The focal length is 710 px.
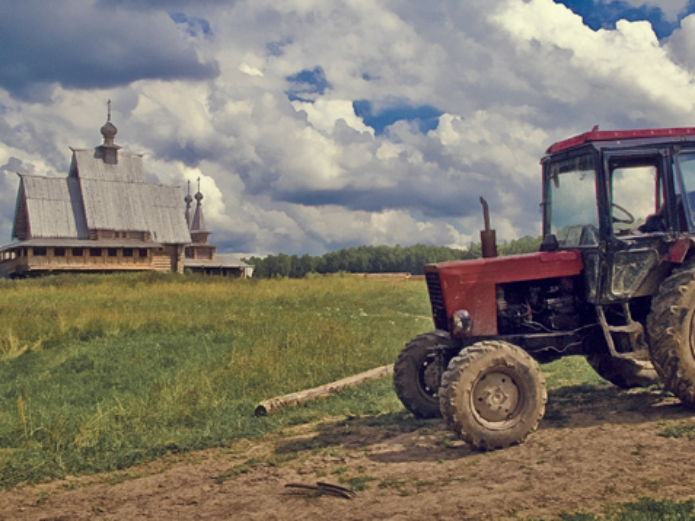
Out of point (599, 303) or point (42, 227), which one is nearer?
point (599, 303)

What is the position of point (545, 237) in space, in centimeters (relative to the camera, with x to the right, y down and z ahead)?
(256, -30, 939)

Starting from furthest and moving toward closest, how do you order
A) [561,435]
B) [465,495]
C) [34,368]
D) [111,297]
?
[111,297]
[34,368]
[561,435]
[465,495]

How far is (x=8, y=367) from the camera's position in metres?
13.3

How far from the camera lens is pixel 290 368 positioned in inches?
498

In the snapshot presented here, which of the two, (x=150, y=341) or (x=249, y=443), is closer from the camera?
(x=249, y=443)

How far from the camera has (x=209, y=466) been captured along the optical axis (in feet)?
26.1

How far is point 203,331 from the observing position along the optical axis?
1694cm

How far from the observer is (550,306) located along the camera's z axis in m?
8.84

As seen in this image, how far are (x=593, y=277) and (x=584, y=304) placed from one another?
505mm

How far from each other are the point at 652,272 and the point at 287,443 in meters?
4.87

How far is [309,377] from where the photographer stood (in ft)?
40.4

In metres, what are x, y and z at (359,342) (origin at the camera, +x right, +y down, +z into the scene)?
(0.23, 1.75, 15.39)

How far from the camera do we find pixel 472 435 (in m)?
7.55

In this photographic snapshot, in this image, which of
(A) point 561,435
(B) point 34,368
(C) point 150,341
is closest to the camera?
(A) point 561,435

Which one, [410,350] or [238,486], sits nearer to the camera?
[238,486]

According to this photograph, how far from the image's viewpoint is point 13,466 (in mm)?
7933

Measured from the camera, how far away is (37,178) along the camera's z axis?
47174 mm

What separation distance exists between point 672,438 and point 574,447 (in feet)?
3.27

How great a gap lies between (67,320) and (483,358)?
41.5 ft

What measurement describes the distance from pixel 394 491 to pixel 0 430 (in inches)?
217

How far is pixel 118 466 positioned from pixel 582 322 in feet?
18.9

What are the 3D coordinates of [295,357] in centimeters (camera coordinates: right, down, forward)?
(-99, 180, 1341)
